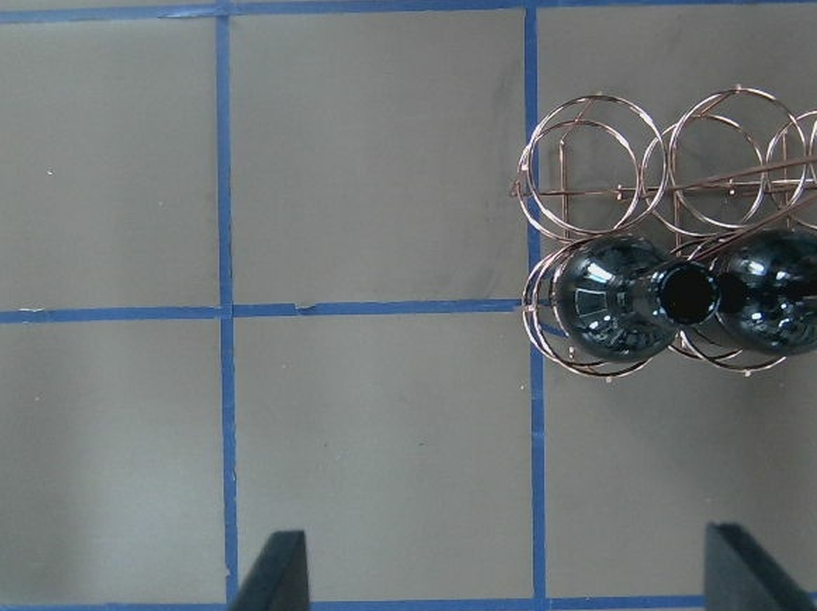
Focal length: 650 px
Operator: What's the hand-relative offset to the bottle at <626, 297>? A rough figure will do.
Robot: right: 0.07 meters, up: 0.05 meters and forward: 0.16 meters
